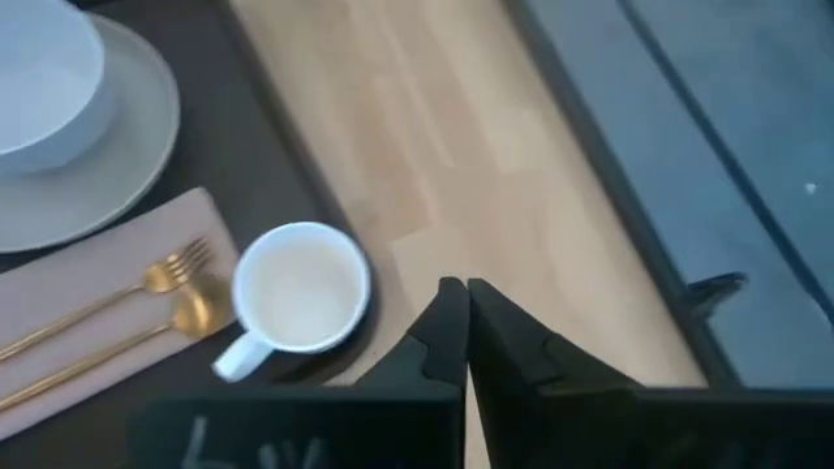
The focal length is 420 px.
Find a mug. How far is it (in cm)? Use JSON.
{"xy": [302, 271], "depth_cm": 30.3}
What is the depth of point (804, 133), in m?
1.769
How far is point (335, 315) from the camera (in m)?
0.278
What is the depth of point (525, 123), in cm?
46.3
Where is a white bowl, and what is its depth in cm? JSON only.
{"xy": [56, 97], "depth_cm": 34.8}
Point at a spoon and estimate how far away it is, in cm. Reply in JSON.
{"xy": [201, 300], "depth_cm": 32.3}
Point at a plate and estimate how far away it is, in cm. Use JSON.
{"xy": [61, 202], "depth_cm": 33.8}
